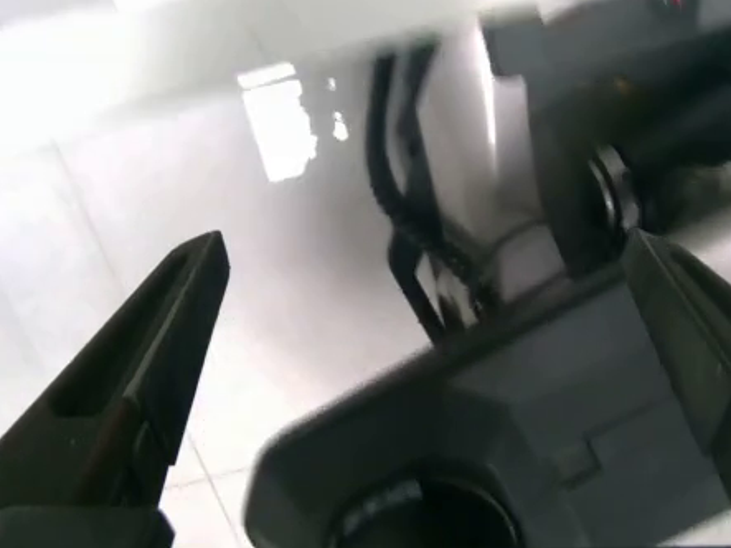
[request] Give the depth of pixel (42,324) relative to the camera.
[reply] 68 cm
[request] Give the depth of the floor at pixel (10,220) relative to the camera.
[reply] 64 cm
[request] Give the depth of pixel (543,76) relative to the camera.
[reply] 42 cm
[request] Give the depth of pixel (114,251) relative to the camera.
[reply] 65 cm
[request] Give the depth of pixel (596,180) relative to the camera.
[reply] 47 cm
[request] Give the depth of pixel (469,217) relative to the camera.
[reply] 46 cm
